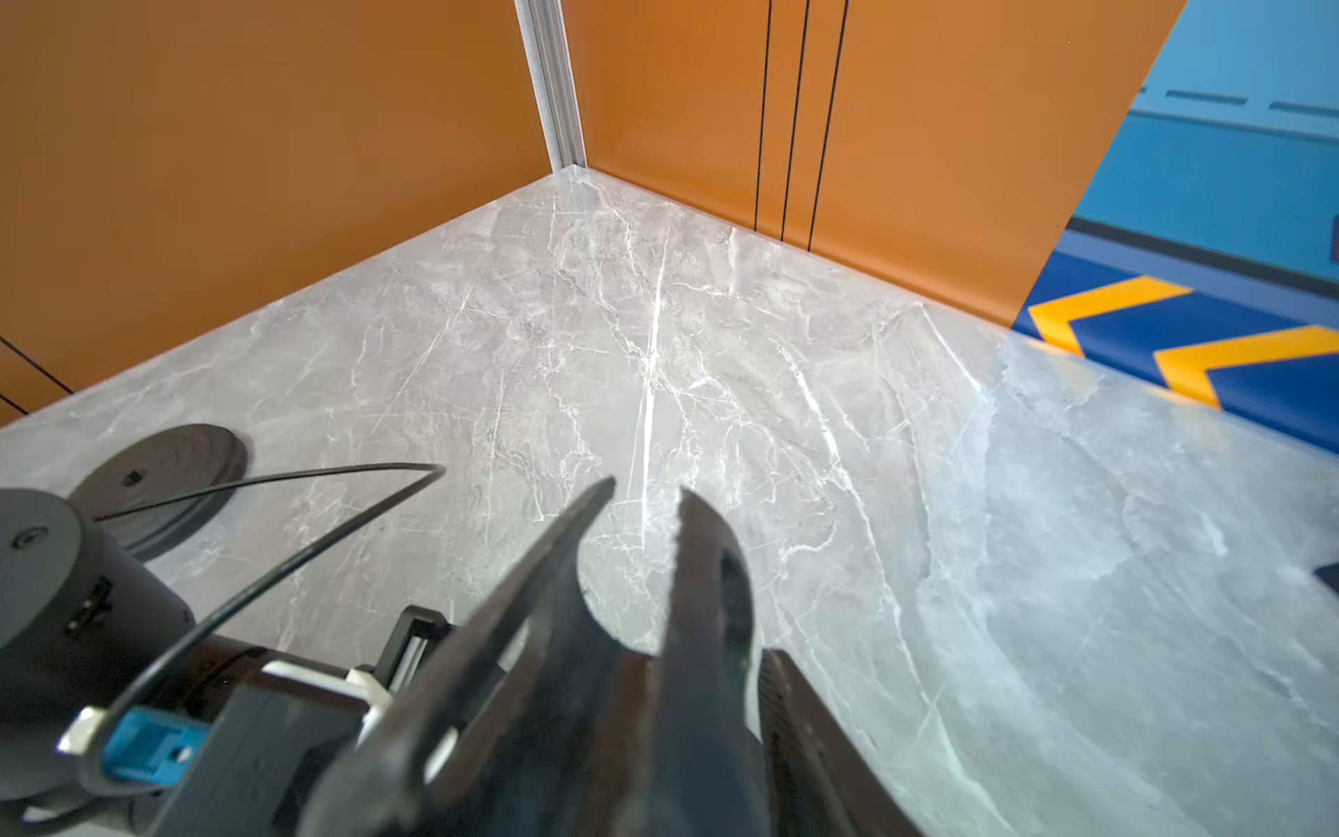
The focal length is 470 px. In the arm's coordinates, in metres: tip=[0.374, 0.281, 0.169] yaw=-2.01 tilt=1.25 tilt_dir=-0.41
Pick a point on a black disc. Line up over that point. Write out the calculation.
Black disc: pixel (192, 457)
Where the gripper would land: (684, 802)
Error right in the image ≈ -0.354 m
Error up in the image ≈ 0.184 m
Image right, in the arm's axes = (cos(yaw), sin(yaw)) = (cos(-2.01), sin(-2.01)) = (-0.425, -0.905)
Image up, in the arm's axes = (-sin(yaw), cos(yaw)) = (0.905, -0.425)
Move = error right * image right + error up * image up = -0.354 * (-0.425, -0.905) + 0.184 * (0.905, -0.425) = (0.317, 0.242) m
New position = tip + move = (0.374, 0.281) + (0.317, 0.242) = (0.691, 0.523) m
Distance to move = sqrt(0.317^2 + 0.242^2) = 0.399 m
Lined up to begin with (within 0.02 m)? 0.399 >= 0.02, so no
